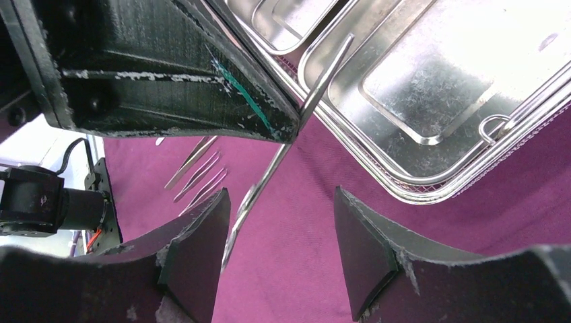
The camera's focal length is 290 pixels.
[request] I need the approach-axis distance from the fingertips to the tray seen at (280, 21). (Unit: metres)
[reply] 0.271 metres
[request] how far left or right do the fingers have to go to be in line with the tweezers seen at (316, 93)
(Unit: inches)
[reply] 0.6 inches to the right
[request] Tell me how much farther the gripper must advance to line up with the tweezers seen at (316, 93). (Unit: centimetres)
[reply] 1.4 centimetres
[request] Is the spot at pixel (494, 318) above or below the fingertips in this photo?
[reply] below
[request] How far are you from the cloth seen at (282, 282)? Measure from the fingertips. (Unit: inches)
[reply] 6.2 inches
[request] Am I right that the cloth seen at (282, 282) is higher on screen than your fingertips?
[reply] no
